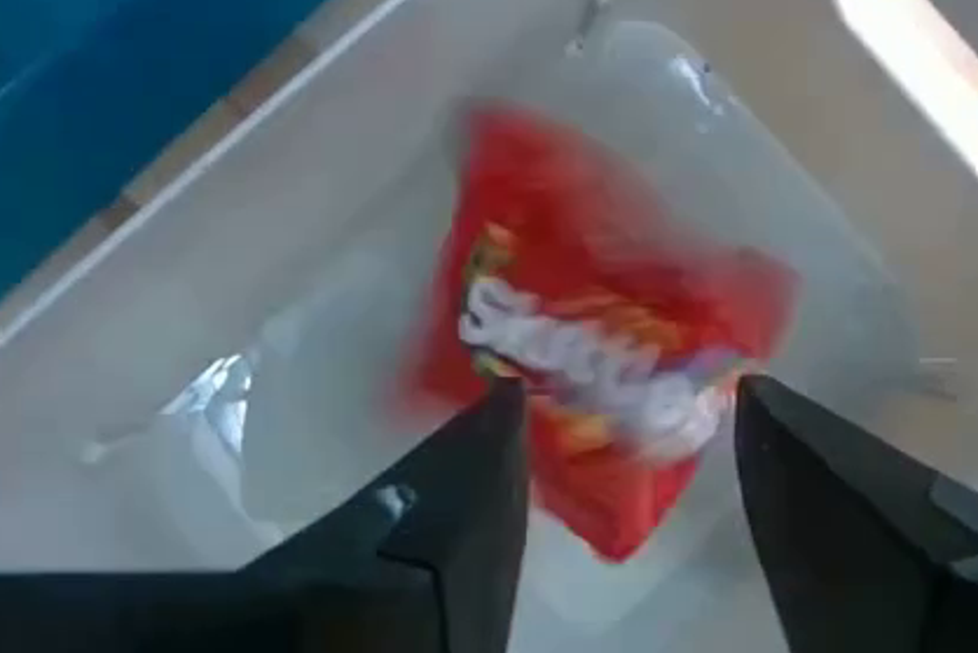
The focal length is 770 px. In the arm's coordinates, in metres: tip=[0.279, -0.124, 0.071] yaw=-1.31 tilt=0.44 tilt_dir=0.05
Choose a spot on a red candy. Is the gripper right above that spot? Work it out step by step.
Red candy: at (583, 340)
Where the gripper would land: (610, 396)
Offset right in the image ≈ -0.005 m
Offset up in the image ≈ 0.011 m
Image right, in the arm's axes = (cos(yaw), sin(yaw)) = (cos(-1.31), sin(-1.31)) = (0.258, -0.966)
Image up, in the arm's axes = (-sin(yaw), cos(yaw)) = (0.966, 0.258)
Move = offset right × image right + offset up × image up = -0.005 × (0.258, -0.966) + 0.011 × (0.966, 0.258) = (0.009, 0.008) m
Goal = tip + move = (0.279, -0.124) + (0.009, 0.008) = (0.288, -0.116) m
Distance to move = √(0.009² + 0.008²) = 0.012 m
Lined up (within 0.02 m)? 0.012 < 0.02, so yes
